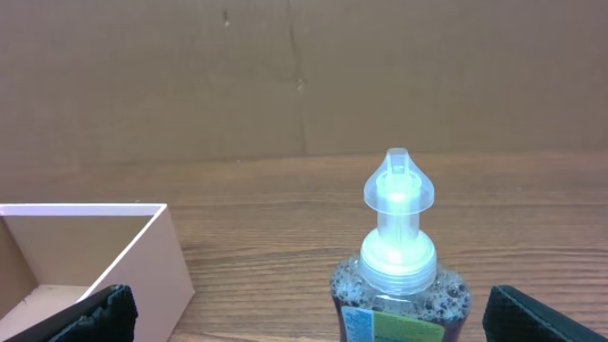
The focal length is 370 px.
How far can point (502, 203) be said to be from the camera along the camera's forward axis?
449mm

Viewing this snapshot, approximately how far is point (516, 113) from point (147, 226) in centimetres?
53.5

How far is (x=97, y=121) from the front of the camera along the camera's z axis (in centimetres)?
66.5

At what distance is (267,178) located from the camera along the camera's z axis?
57.8cm

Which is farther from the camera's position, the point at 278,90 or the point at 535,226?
the point at 278,90

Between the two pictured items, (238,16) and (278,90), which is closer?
(238,16)

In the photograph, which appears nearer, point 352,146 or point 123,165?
point 352,146

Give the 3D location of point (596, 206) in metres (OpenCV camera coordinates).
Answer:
(0.342, 0.041, 0.427)

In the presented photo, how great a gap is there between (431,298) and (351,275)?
4.5 centimetres

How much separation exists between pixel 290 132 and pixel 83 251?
0.355m

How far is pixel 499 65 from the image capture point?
52.9cm

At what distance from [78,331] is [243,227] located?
0.392m

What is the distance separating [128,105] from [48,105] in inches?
6.34

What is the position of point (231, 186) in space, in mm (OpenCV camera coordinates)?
(-111, 24, 567)

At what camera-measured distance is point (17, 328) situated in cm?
34.6

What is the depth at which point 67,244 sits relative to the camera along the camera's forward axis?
0.363 meters

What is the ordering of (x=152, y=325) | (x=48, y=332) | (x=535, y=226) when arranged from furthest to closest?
(x=535, y=226) → (x=152, y=325) → (x=48, y=332)

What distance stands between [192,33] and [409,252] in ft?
1.677

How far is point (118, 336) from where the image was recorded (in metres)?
0.088

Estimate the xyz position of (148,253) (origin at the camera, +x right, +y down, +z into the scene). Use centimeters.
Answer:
(-12.2, 6.5, 28.9)

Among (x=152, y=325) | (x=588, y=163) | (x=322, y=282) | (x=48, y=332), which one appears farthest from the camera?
(x=588, y=163)

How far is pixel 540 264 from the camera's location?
1.153ft

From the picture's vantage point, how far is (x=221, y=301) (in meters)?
0.351
